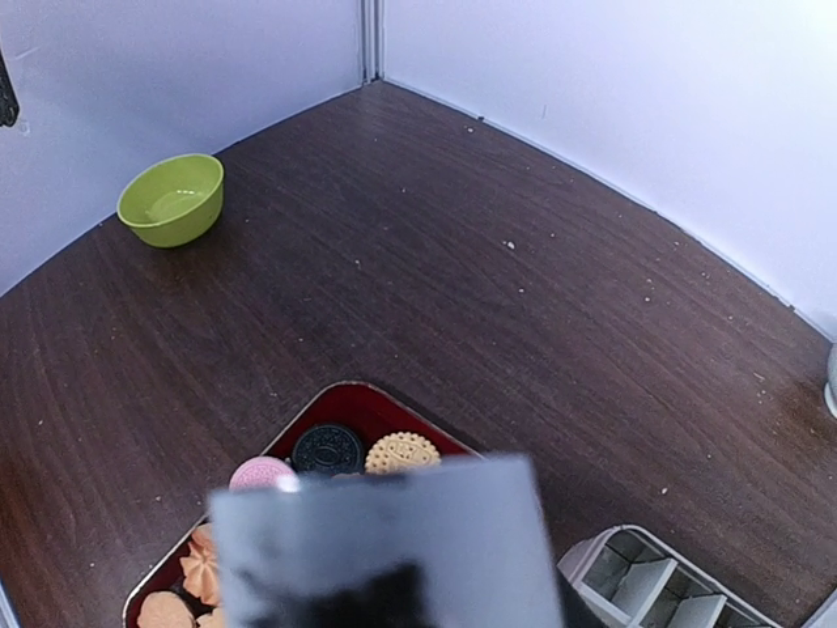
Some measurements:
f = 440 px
Would the lime green bowl @ (170,206) need to move right or left in this photo to end up aligned with the gripper? -> right
which way do i move the gripper sideways to line up with the red tray @ (358,406)? -> left
Going by the photo, to move the tan cookie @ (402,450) to where the lime green bowl @ (170,206) is, would you go right or left? -> left
As the frame is displayed, does the red tray @ (358,406) sit down or up from the lime green bowl @ (170,206)? -> down
